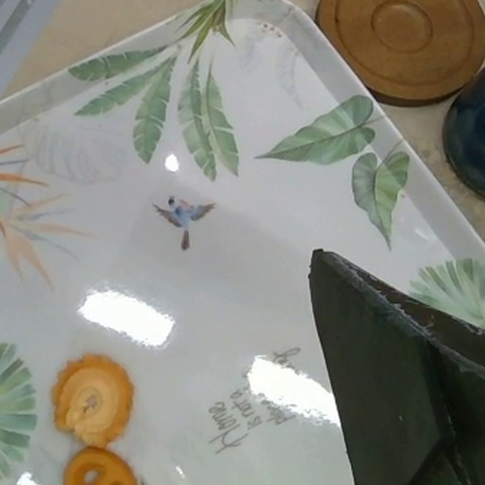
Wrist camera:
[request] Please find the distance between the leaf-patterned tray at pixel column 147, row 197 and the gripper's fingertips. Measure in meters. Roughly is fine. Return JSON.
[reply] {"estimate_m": 0.17}
